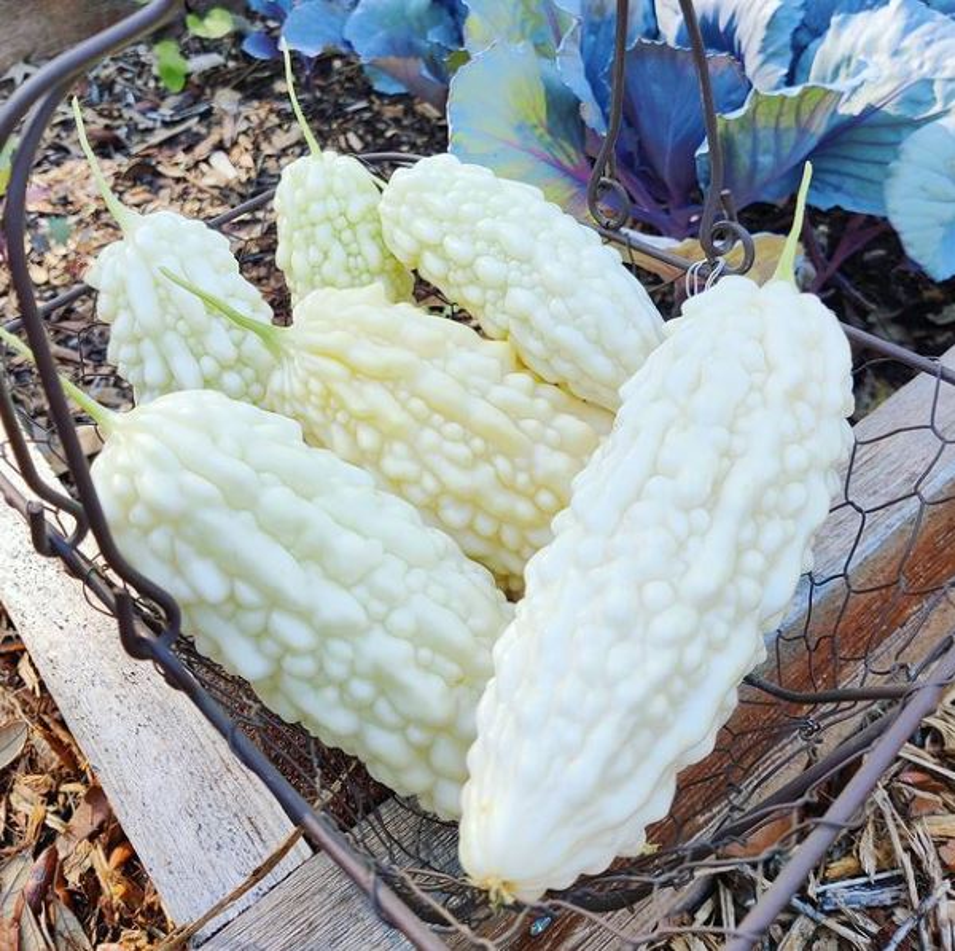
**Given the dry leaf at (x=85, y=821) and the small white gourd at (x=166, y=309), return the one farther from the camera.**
dry leaf

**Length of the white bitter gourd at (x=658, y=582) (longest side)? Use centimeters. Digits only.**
19.6

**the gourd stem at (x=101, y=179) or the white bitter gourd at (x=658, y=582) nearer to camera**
white bitter gourd

